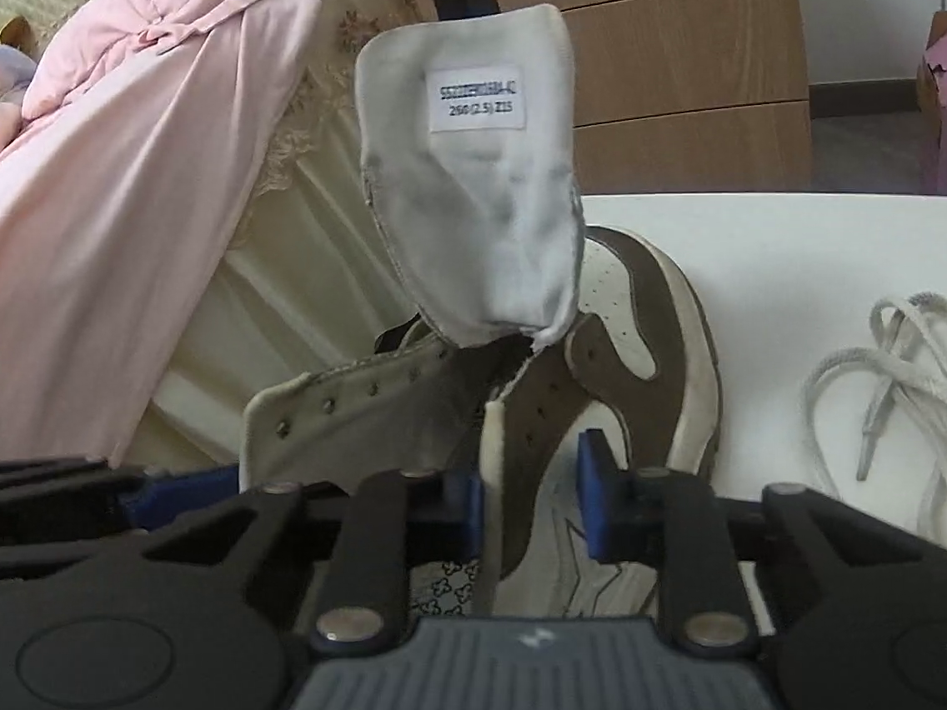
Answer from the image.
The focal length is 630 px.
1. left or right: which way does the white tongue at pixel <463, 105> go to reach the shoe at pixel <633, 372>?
Right
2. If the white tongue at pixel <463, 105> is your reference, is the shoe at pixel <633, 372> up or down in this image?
Down
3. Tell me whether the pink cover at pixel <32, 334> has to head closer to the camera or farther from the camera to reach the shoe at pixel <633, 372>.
Closer
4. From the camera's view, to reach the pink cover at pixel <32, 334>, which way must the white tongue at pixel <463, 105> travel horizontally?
Left
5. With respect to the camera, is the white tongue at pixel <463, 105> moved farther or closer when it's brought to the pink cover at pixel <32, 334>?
Farther
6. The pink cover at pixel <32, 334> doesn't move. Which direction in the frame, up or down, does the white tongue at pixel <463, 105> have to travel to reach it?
Down
